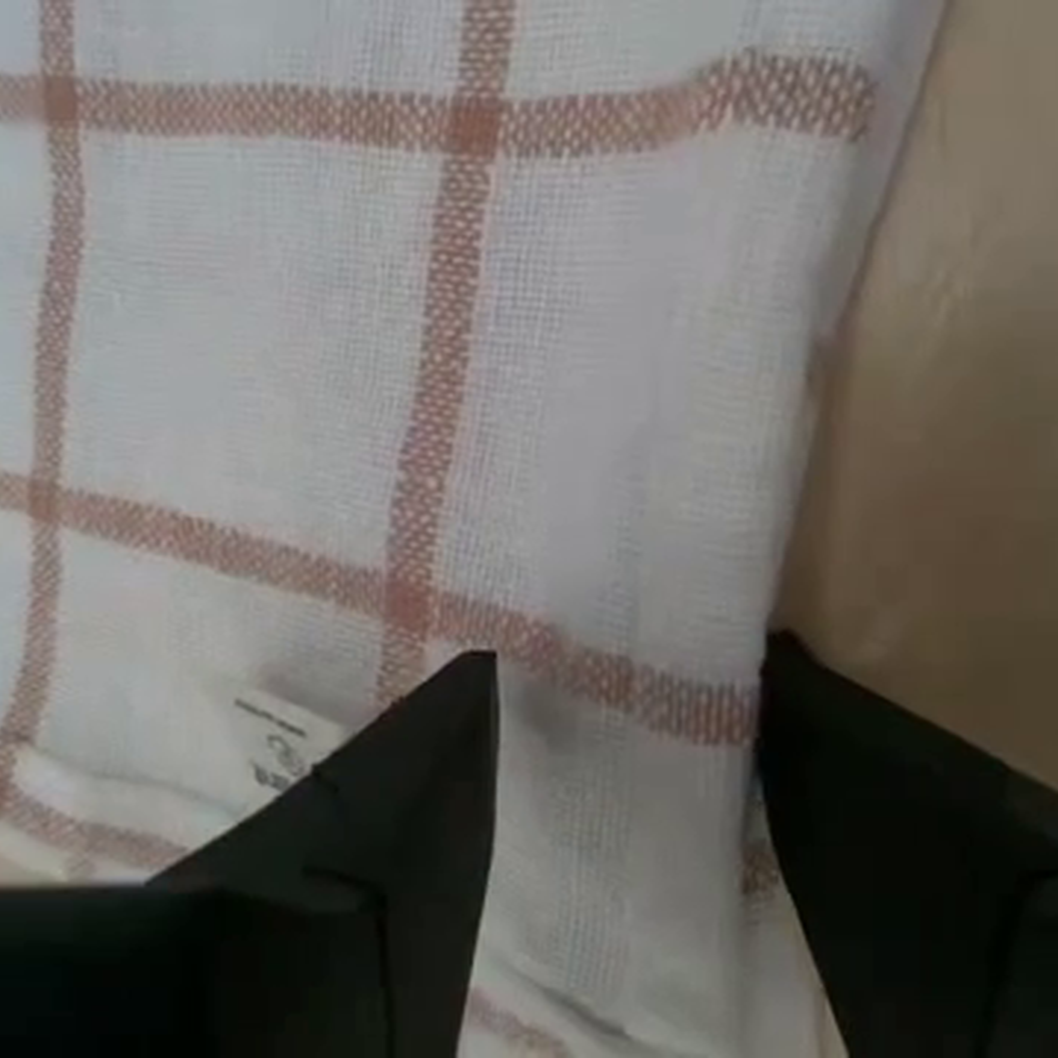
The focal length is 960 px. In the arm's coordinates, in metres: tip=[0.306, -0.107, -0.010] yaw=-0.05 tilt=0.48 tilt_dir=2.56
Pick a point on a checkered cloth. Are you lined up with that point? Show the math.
Checkered cloth: pixel (207, 339)
Going straight down, the gripper lands at: (639, 705)
Offset right in the image ≈ -0.056 m
Offset up in the image ≈ 0.043 m
Image right, in the arm's axes = (cos(yaw), sin(yaw)) = (cos(-0.05), sin(-0.05)) = (0.999, -0.050)
Image up, in the arm's axes = (-sin(yaw), cos(yaw)) = (0.050, 0.999)
Move = offset right · image right + offset up · image up = -0.056 · (0.999, -0.050) + 0.043 · (0.050, 0.999) = (-0.054, 0.046) m
Goal = tip + move = (0.306, -0.107) + (-0.054, 0.046) = (0.252, -0.061) m
Distance to move = √((-0.054)² + 0.046²) = 0.071 m
Lined up (within 0.02 m)? 0.071 ≥ 0.02, so no
